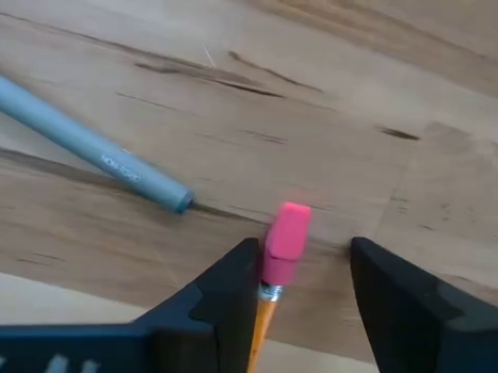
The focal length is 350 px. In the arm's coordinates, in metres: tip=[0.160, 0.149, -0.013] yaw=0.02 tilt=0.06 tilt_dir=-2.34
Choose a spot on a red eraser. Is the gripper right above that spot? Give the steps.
Red eraser: at (286, 238)
Going straight down, the gripper lands at: (310, 251)
Gap right in the image: about -0.008 m
Gap up in the image: about 0.007 m
Image right, in the arm's axes = (cos(yaw), sin(yaw)) = (cos(0.02), sin(0.02)) = (1.000, 0.020)
Image up, in the arm's axes = (-sin(yaw), cos(yaw)) = (-0.020, 1.000)
Move = gap right * image right + gap up * image up = -0.008 * (1.000, 0.020) + 0.007 * (-0.020, 1.000) = (-0.008, 0.007) m
Goal = tip + move = (0.160, 0.149) + (-0.008, 0.007) = (0.152, 0.156) m
Distance to move = sqrt((-0.008)^2 + 0.007^2) = 0.011 m
Lined up (within 0.02 m)? 0.011 < 0.02, so yes
